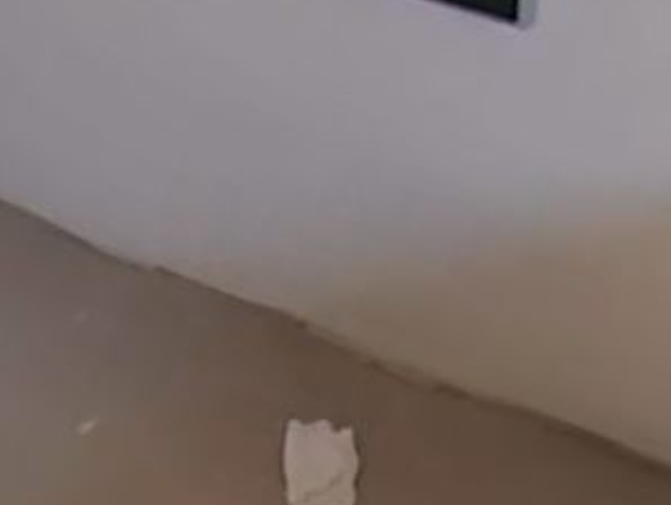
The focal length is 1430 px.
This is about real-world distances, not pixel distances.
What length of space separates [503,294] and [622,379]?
0.18 meters

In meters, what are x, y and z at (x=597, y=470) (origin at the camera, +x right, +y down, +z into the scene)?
(0.260, 0.215, 1.400)

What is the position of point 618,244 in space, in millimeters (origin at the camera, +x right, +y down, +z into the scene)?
(295, -8, 1478)

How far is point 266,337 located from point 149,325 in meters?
0.15

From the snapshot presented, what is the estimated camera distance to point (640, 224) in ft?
4.79

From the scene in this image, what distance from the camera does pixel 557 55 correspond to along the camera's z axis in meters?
1.47

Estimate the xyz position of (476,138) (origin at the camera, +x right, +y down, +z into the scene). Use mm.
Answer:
(155, -125, 1571)

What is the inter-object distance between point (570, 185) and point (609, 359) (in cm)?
18.9

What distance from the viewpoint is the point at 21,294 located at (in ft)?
5.87

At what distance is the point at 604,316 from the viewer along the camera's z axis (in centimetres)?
150.1

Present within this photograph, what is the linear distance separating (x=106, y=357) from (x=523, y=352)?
0.48 metres

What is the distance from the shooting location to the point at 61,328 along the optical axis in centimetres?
172.6

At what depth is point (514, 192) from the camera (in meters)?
1.56

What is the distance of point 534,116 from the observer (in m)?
1.50

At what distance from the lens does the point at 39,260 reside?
1877 millimetres

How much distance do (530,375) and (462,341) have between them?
0.10 m

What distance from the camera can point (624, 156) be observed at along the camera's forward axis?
1452 millimetres

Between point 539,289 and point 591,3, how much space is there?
32.2cm
